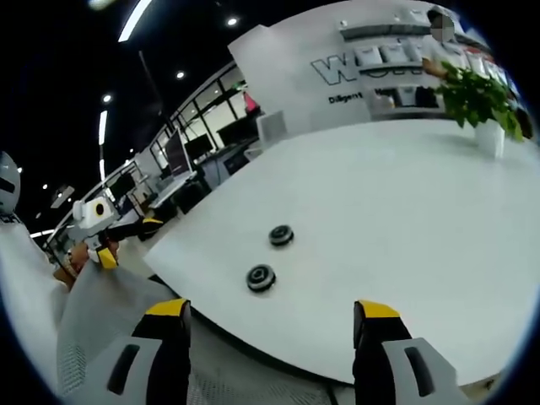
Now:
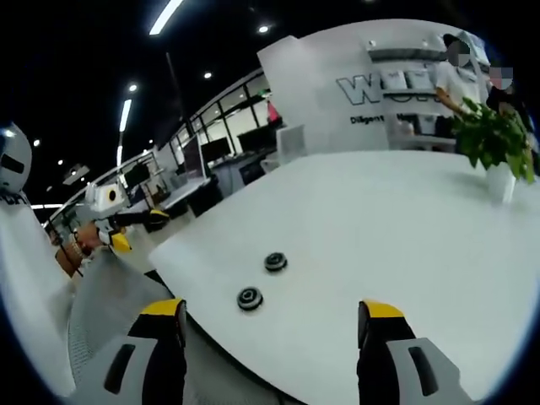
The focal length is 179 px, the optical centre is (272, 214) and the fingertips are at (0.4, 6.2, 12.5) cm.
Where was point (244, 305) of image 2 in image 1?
[255, 286]
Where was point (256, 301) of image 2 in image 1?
[268, 280]
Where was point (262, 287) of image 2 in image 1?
[273, 263]
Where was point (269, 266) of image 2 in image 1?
[275, 240]
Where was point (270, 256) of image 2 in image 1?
[274, 229]
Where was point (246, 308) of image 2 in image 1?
[258, 289]
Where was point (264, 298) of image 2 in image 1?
[276, 275]
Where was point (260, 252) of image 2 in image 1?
[262, 231]
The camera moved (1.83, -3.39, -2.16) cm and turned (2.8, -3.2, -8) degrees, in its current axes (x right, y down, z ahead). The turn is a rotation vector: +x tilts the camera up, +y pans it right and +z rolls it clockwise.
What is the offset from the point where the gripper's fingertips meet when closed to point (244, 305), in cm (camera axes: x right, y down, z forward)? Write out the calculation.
In image 1: (255, 286)
Lens distortion: too large to triangulate
Depth by eye ≈ 25.3 cm
Right of the camera ≈ -4.4 cm
Down from the camera ≈ 14.4 cm
From the fingertips = (right, down, depth) - fingertips = (-4.4, 14.4, 25.3) - (0.4, 6.2, 12.5) = (-4.8, 8.2, 12.8) cm
Would closing now pinch that exact spot? no
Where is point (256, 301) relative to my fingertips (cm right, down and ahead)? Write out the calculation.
In image 1: (268, 280)
Lens distortion: too large to triangulate
Depth by eye ≈ 25.4 cm
Right of the camera ≈ -2.4 cm
Down from the camera ≈ 13.5 cm
From the fingertips = (right, down, depth) - fingertips = (-2.4, 13.5, 25.4) - (0.4, 6.2, 12.5) = (-2.8, 7.3, 12.9) cm
Would closing now pinch that exact spot? no
